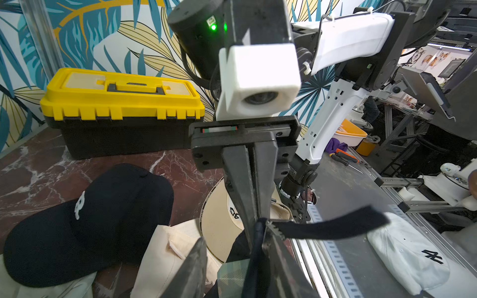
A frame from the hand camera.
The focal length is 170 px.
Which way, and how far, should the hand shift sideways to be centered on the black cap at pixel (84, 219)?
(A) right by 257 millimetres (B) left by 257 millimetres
(B)
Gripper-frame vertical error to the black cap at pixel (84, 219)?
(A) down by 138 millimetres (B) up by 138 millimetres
(A)
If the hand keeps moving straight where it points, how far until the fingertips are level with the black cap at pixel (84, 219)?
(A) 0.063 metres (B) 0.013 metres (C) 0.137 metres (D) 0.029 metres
(C)
